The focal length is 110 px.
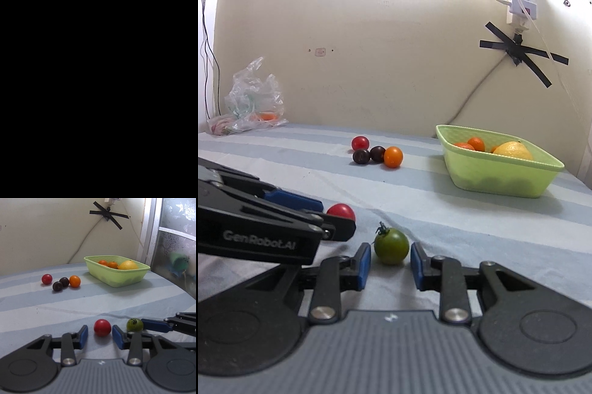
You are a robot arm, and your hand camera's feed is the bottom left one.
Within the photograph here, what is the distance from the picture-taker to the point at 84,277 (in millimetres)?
345

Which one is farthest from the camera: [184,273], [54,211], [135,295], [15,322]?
[184,273]

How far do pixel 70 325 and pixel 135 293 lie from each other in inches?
7.44

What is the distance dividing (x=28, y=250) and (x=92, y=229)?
0.992 ft

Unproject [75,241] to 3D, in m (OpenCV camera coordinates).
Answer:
(-0.103, -0.247, 0.467)

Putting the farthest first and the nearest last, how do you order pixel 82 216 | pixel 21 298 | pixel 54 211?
pixel 82 216 → pixel 54 211 → pixel 21 298

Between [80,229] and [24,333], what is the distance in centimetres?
46.7

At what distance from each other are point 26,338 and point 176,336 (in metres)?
0.27

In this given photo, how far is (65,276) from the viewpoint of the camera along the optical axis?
13.42 inches

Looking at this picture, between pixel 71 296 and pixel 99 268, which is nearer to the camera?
pixel 71 296

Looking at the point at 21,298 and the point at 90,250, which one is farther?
the point at 90,250

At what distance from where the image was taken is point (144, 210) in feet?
1.61

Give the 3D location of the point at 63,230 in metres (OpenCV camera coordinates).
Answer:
(-0.151, -0.285, 0.412)

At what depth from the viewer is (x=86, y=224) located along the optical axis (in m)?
0.44

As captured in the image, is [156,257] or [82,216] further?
[156,257]

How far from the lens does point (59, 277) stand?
0.33 metres

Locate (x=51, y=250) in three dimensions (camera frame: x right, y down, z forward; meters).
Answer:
(-0.207, -0.200, 0.438)

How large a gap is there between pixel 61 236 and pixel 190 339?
0.56 metres

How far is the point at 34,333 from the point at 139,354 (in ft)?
0.52

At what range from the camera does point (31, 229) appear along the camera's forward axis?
0.34 meters

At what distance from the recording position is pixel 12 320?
16.2cm

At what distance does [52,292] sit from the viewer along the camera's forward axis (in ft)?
0.83

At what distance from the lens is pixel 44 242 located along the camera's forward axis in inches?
15.92
